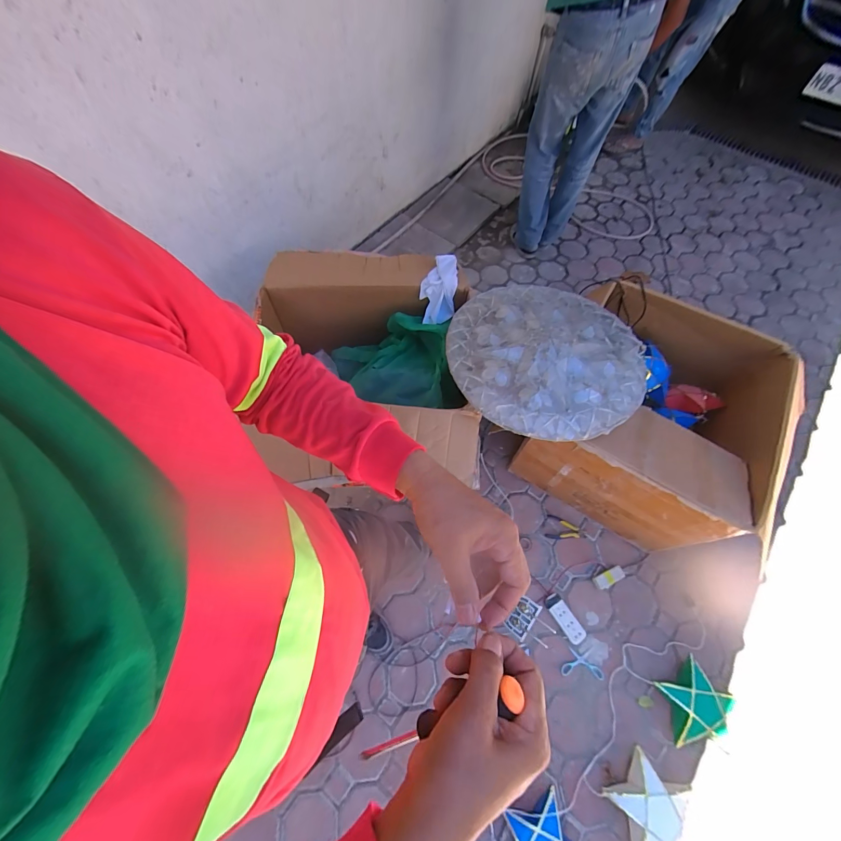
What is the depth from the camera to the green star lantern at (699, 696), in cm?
112.0
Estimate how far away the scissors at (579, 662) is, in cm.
121.5
